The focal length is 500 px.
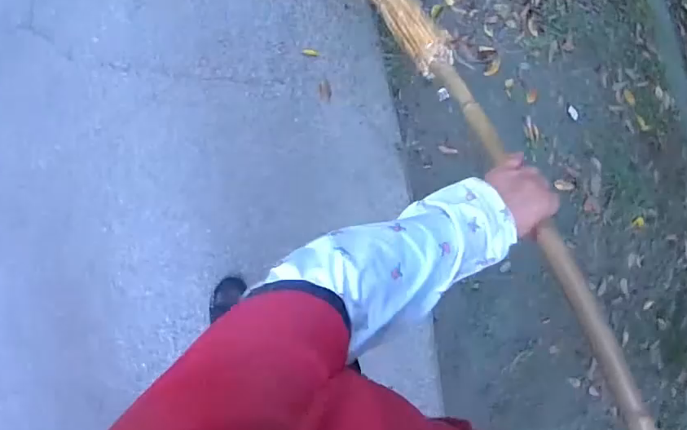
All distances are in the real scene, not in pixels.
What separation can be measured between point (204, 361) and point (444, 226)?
0.842 feet

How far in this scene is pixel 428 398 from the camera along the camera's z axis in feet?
4.66

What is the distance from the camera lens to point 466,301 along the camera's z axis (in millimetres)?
1452

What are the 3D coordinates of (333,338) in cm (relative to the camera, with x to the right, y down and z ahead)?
(-0.6, 7.9, 31.7)

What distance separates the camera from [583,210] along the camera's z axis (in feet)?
4.90

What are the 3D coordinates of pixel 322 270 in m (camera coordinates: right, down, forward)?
(-0.015, 0.040, 0.365)

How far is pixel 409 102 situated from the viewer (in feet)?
4.74

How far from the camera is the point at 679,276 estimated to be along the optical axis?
1.57m

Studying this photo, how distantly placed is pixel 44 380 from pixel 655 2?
2.53 m

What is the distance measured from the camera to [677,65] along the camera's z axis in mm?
1615

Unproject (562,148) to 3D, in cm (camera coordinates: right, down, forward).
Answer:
(71.0, -20.3, 150.3)

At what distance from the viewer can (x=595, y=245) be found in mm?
1479

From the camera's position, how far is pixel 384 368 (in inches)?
50.28

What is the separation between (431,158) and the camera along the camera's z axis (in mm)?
1464
